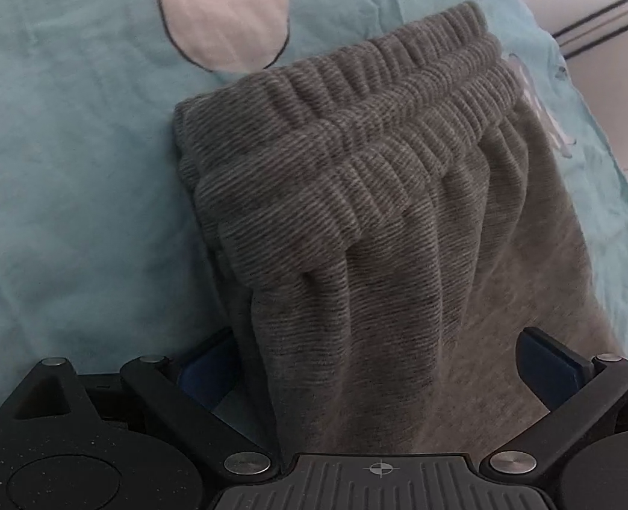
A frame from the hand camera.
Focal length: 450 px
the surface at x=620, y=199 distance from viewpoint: 0.403 m
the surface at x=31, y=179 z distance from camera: 0.116 m
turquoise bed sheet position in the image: x=17, y=127
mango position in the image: Not found
